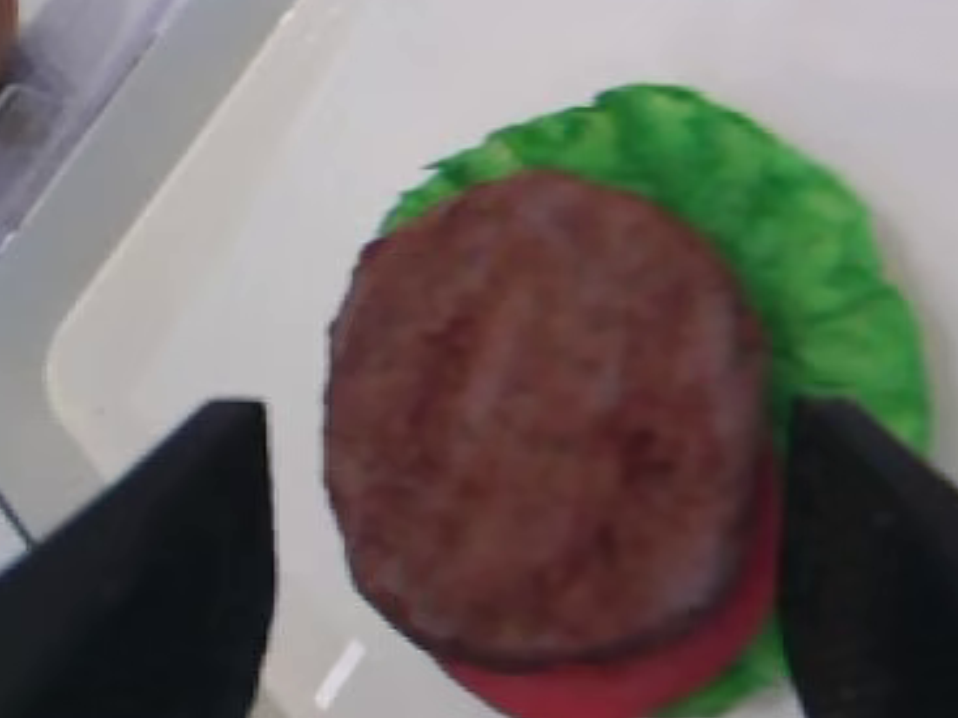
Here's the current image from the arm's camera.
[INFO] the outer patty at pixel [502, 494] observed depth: 23 centimeters
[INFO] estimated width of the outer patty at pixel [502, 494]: 8 centimeters
